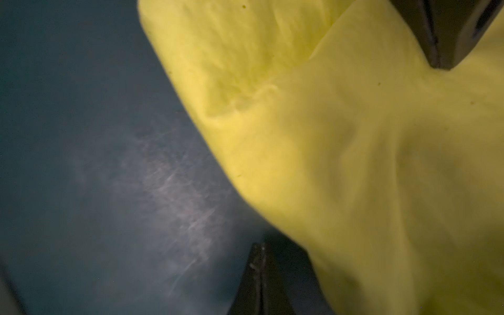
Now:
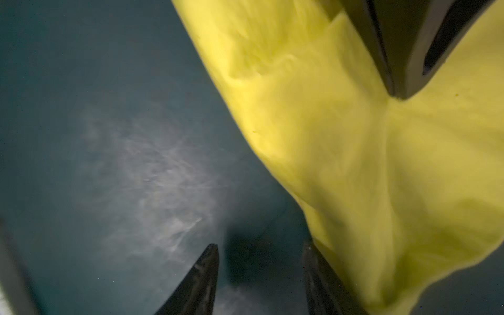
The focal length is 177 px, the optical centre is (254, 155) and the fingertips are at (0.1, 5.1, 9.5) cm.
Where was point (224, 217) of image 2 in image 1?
[220, 257]
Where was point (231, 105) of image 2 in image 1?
[211, 147]
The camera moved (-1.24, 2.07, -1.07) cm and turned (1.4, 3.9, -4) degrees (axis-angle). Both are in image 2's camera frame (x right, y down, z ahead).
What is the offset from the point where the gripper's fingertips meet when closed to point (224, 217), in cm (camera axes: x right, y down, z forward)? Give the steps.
In image 1: (220, 257)
Lens distortion: small
With the camera's turn undone = (220, 257) rotated by (-1.4, -3.9, 4) degrees = (199, 262)
Parallax in y = 262 - 217 = 45 px
Pixels from centre = 262 - 155 = 107 px
Depth = (focal length * move down - pixels from centre * move ahead) / parallax = (177 * 2.07 - 107 * (-1.07)) / 45 = (366.39 - (-114.49)) / 45 = 480.88 / 45 = 10.7 cm
Right of the camera ~ -1.8 cm
Down from the camera ~ 3.5 cm
Offset = (right, down, depth) - fingertips = (-1.8, 3.5, 10.7) - (0.1, 5.1, 9.5) = (-1.9, -1.6, 1.2) cm
Between the fingers? no
